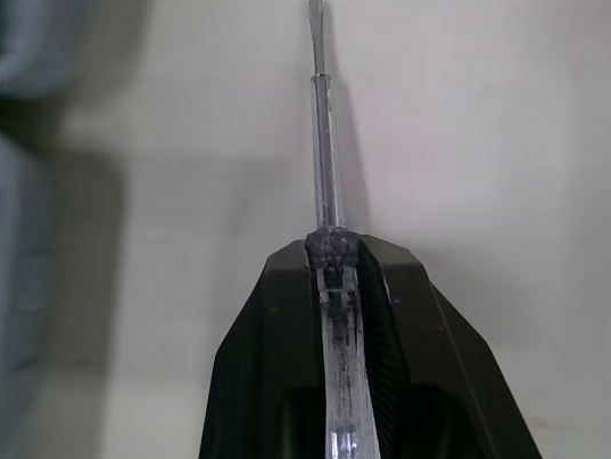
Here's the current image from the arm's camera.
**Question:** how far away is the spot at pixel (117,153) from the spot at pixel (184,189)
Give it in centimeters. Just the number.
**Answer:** 2.0

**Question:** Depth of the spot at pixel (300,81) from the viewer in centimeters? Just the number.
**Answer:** 10.9

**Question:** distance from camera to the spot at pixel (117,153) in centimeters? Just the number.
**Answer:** 11.0

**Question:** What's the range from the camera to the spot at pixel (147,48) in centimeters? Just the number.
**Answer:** 11.1

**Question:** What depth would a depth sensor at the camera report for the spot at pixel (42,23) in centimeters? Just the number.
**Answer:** 9.8

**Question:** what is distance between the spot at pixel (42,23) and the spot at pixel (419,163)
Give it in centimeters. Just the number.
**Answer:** 9.3

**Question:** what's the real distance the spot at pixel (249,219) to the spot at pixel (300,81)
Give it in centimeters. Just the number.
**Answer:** 3.6

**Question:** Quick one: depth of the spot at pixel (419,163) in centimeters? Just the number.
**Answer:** 10.7

